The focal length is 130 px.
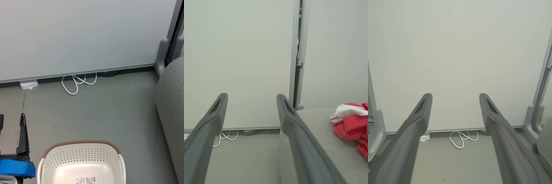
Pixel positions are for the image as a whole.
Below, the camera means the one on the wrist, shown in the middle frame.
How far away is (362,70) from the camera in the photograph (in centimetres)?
80.5

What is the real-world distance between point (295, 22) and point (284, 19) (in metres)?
0.060

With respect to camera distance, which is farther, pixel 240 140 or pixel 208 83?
pixel 240 140

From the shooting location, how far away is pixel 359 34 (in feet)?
2.381

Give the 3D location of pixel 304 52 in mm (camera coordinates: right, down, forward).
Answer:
(156, -222, 731)

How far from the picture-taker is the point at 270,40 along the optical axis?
0.675 meters

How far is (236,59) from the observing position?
0.678 metres

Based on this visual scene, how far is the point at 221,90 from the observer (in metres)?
0.721

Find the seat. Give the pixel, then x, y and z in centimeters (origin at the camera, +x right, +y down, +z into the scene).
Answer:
[337, 152], at (14.9, 14.6, 32.9)

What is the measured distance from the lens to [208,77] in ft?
2.243

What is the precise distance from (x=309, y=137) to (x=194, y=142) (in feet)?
0.205

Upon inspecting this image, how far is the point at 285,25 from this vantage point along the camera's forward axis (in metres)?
0.663

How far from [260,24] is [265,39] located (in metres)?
0.080

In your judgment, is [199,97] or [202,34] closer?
[202,34]

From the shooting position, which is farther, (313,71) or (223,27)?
(313,71)

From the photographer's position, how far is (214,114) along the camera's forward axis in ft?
0.259

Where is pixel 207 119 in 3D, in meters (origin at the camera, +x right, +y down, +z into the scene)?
(-0.044, 0.018, 0.074)

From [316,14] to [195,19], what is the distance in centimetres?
62.4
